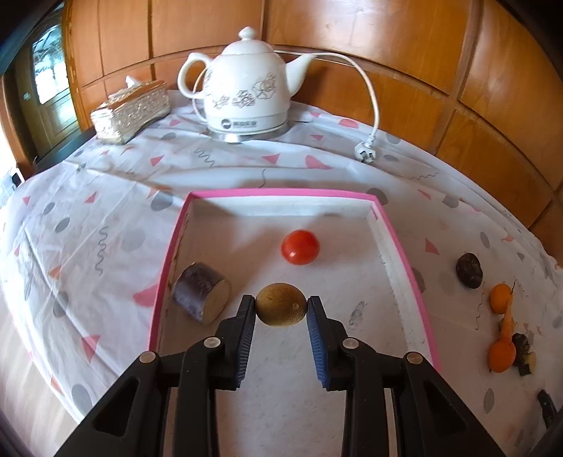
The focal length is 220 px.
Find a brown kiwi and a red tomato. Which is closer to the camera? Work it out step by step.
Brown kiwi: pixel (280, 305), depth ≈ 10.4 cm
Red tomato: pixel (300, 246), depth ≈ 16.2 cm
Compare the depths: 10.4 < 16.2
Closer: brown kiwi
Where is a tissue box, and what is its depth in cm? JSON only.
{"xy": [130, 111], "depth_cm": 29.7}
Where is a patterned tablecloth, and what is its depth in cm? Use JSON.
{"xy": [105, 196], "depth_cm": 22.3}
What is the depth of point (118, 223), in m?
0.196
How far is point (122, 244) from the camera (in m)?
0.180
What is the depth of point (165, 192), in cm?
22.5
